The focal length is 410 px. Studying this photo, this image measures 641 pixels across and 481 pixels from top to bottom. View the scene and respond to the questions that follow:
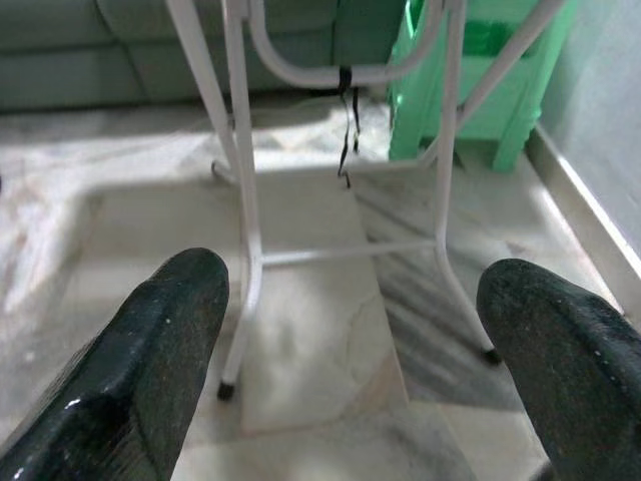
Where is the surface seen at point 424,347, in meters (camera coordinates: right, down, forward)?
(0.190, 0.207, 0.790)

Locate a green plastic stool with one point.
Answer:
(491, 118)

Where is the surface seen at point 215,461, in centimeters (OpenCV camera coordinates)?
(-18.1, 36.2, 66.4)

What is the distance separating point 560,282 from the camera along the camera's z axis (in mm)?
82

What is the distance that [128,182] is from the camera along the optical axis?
3.464ft

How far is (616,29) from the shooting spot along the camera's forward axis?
81.4cm

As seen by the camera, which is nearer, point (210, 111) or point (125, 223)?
point (210, 111)

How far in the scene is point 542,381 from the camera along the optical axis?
77 millimetres

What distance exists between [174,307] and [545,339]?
0.225 feet

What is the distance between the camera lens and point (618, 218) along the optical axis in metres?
0.860

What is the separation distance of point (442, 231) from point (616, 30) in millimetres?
551

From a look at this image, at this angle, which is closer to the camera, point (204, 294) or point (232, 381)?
point (204, 294)

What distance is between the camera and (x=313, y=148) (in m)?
1.113

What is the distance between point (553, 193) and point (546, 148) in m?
0.119

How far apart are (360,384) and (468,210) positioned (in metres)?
0.504

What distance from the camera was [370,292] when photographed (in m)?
0.857

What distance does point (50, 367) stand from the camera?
760 millimetres

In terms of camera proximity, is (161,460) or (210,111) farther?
(210,111)
